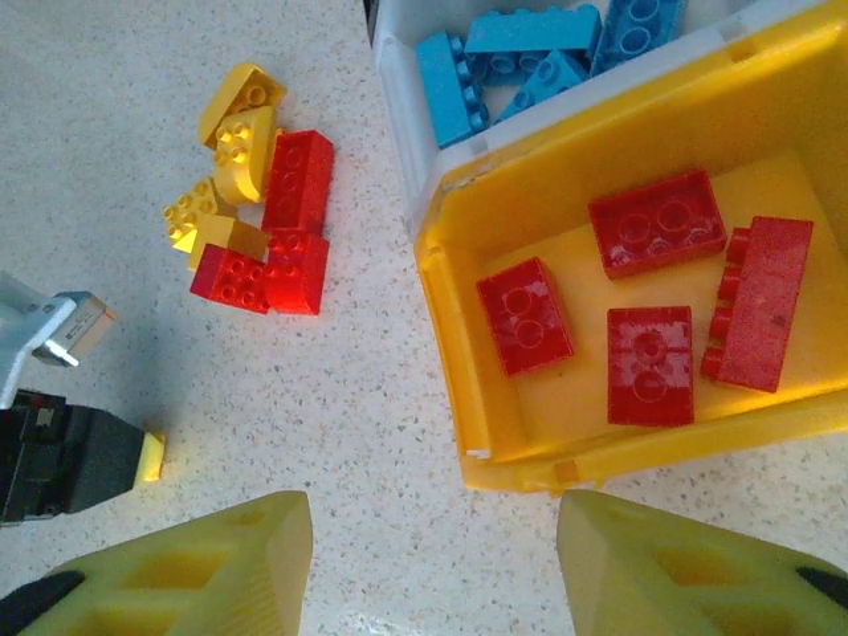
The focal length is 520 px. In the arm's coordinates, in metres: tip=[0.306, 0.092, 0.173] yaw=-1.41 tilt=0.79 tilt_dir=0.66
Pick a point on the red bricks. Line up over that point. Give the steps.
Red bricks: pixel (649, 365)
Spot straight below the gripper: (547, 480)
Error right in the picture ≈ 0.031 m
Error up in the picture ≈ 0.042 m
Picture right, in the arm's axes = (cos(yaw), sin(yaw)) = (cos(-1.41), sin(-1.41)) = (0.160, -0.987)
Picture up, in the arm's axes = (-sin(yaw), cos(yaw)) = (0.987, 0.160)
Move = error right × picture right + error up × picture up = 0.031 × (0.160, -0.987) + 0.042 × (0.987, 0.160) = (0.046, -0.024) m
New position = tip + move = (0.306, 0.092) + (0.046, -0.024) = (0.352, 0.068) m
Distance to move = √(0.046² + (-0.024)²) = 0.052 m
Lined up before the move (within 0.02 m)? 0.052 ≥ 0.02, so no
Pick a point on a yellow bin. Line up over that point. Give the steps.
Yellow bin: pixel (663, 452)
Spot straight below the gripper: (547, 480)
Error right in the picture ≈ 0.035 m
Error up in the picture ≈ 0.009 m
Picture right, in the arm's axes = (cos(yaw), sin(yaw)) = (cos(-1.41), sin(-1.41)) = (0.160, -0.987)
Picture up, in the arm's axes = (-sin(yaw), cos(yaw)) = (0.987, 0.160)
Move = error right × picture right + error up × picture up = 0.035 × (0.160, -0.987) + 0.009 × (0.987, 0.160) = (0.014, -0.033) m
New position = tip + move = (0.306, 0.092) + (0.014, -0.033) = (0.320, 0.059) m
Distance to move = √(0.014² + (-0.033)²) = 0.036 m
Lined up before the move (within 0.02 m)? 0.036 ≥ 0.02, so no
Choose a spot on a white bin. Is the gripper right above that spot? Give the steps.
White bin: pixel (399, 107)
Spot straight below the gripper: (547, 480)
Error right in the picture ≈ -0.074 m
Error up in the picture ≈ 0.179 m
Picture right, in the arm's axes = (cos(yaw), sin(yaw)) = (cos(-1.41), sin(-1.41)) = (0.160, -0.987)
Picture up, in the arm's axes = (-sin(yaw), cos(yaw)) = (0.987, 0.160)
Move = error right × picture right + error up × picture up = -0.074 × (0.160, -0.987) + 0.179 × (0.987, 0.160) = (0.165, 0.102) m
New position = tip + move = (0.306, 0.092) + (0.165, 0.102) = (0.471, 0.194) m
Distance to move = √(0.165² + 0.102²) = 0.194 m
Lined up (within 0.02 m)? 0.194 ≥ 0.02, so no
